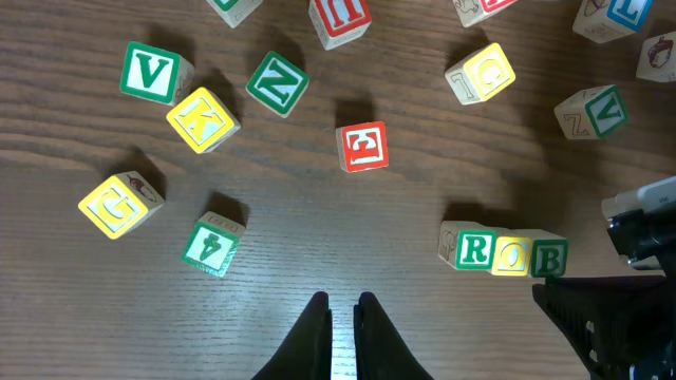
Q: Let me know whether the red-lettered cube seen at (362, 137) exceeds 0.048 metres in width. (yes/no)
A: No.
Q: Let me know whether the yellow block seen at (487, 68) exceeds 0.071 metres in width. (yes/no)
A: No.
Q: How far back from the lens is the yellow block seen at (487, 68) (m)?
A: 0.232 metres.
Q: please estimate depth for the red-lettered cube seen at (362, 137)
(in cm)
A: 22.6 centimetres.
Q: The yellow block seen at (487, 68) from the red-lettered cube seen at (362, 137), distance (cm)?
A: 9.8 centimetres.
